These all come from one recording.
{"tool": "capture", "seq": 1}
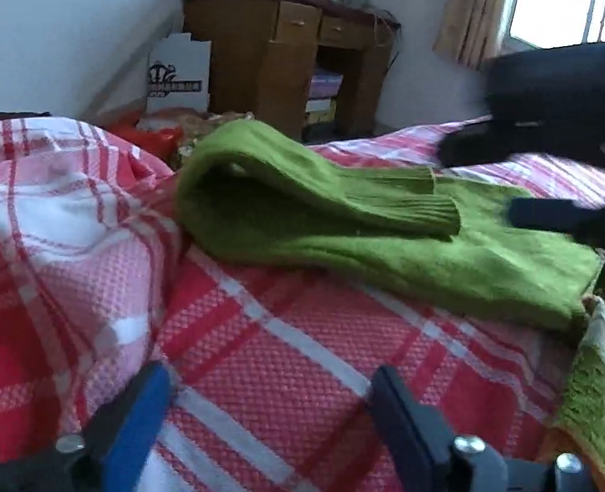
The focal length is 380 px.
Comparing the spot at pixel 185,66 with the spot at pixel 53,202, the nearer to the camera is the spot at pixel 53,202.
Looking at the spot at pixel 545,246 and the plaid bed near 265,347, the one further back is the spot at pixel 545,246.
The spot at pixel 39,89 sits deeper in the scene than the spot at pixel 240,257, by 94.7 centimeters.
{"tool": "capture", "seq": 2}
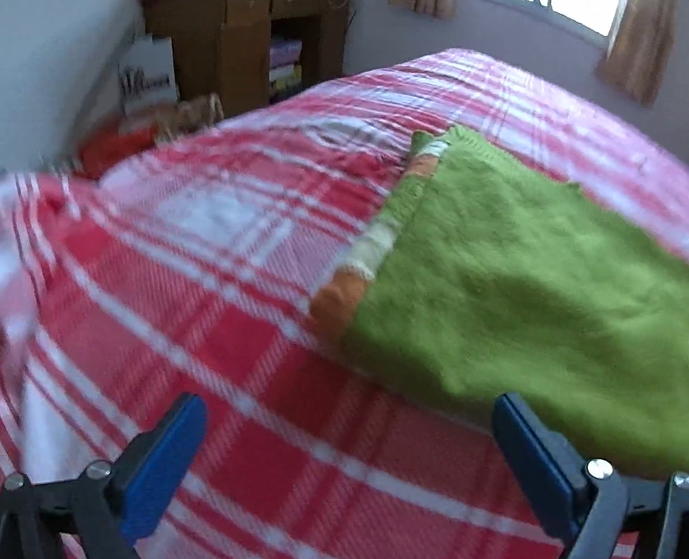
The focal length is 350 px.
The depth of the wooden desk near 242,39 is 117.8 centimeters.
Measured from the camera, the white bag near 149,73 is 120.9 centimeters away.
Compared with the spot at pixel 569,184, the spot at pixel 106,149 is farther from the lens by 81.6 centimeters.
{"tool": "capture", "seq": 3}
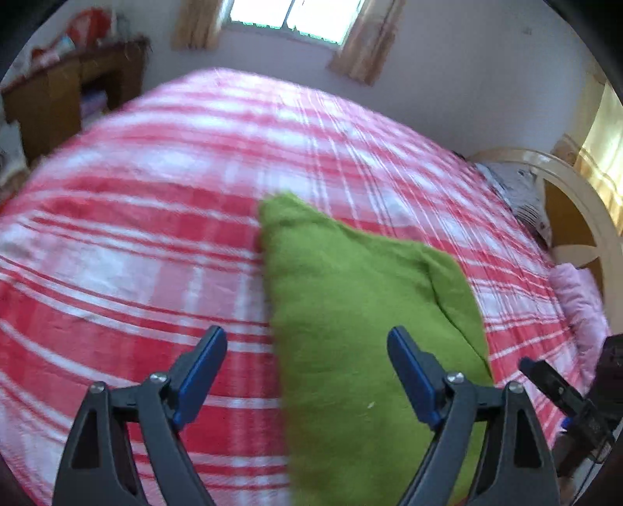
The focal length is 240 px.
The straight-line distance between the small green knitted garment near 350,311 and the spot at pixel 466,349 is 11.3 centimeters.
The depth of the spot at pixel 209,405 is 11.9 centimeters.
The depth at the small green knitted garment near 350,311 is 14.5 centimeters.
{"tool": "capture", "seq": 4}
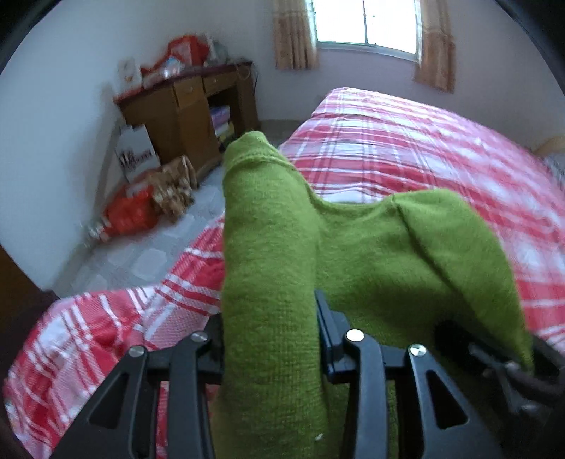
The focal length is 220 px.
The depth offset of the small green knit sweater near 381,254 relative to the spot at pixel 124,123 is -98.1 centimeters.
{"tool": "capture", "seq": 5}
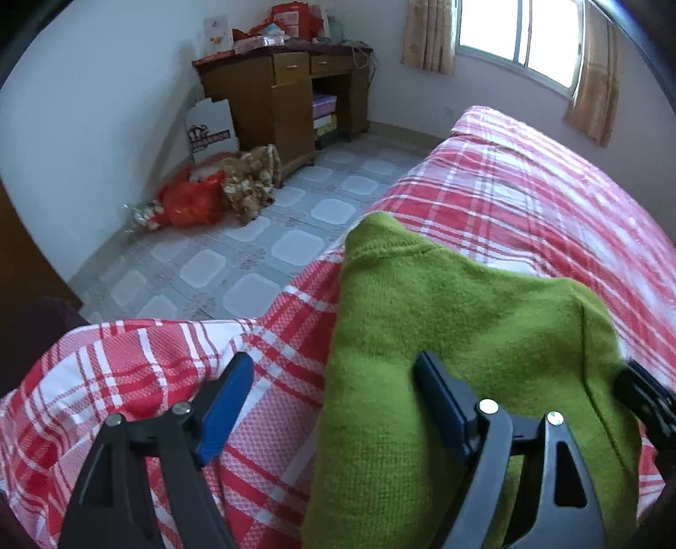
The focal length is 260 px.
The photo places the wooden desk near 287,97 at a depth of 100.2 centimeters.
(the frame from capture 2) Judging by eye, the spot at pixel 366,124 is 30.9 centimeters from the camera.
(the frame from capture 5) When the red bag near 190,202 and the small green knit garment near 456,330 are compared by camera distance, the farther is the red bag.
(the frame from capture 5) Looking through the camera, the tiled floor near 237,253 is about 101.0 centimeters away.
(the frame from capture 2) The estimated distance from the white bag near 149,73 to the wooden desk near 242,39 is 46.2 centimeters.
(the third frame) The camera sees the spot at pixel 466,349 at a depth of 15.4 centimeters.
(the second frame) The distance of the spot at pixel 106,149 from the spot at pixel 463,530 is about 157.6 centimeters.
